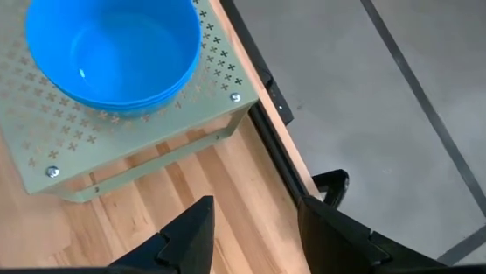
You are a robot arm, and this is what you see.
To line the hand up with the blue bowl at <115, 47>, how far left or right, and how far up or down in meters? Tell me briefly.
Roughly 0.111m to the left and 0.059m up.

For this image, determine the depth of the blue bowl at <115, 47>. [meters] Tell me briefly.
Estimated at 0.243m.

